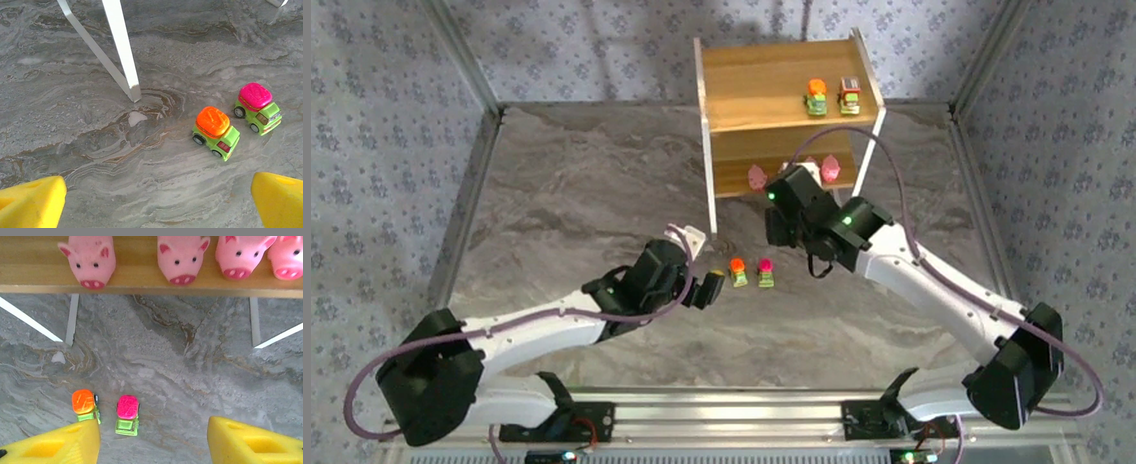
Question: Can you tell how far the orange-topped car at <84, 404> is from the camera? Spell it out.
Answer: two hundred fifty-two millimetres

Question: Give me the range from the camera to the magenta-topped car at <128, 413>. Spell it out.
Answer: two hundred fifty-one millimetres

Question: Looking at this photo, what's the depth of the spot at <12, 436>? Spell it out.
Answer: two hundred seventy-nine millimetres

